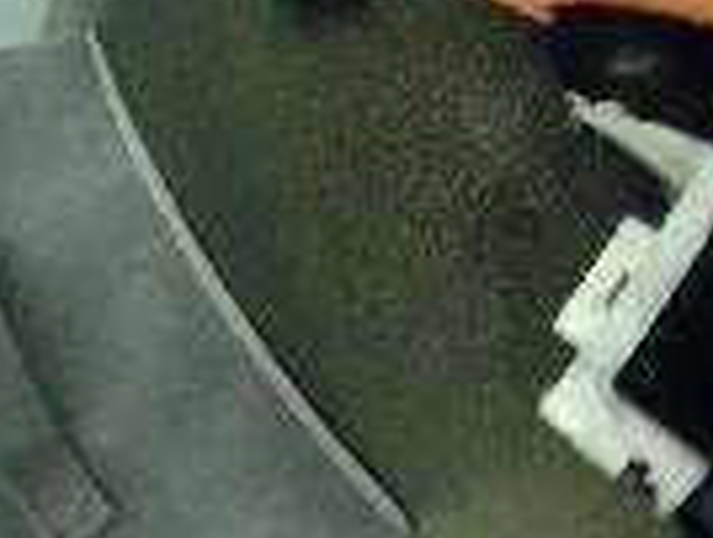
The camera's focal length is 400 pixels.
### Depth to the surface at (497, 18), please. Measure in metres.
0.081 metres

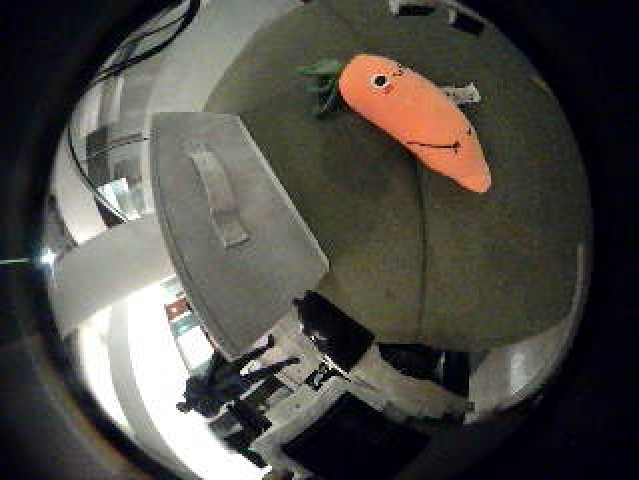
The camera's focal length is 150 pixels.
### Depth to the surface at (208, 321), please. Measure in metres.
0.090 metres

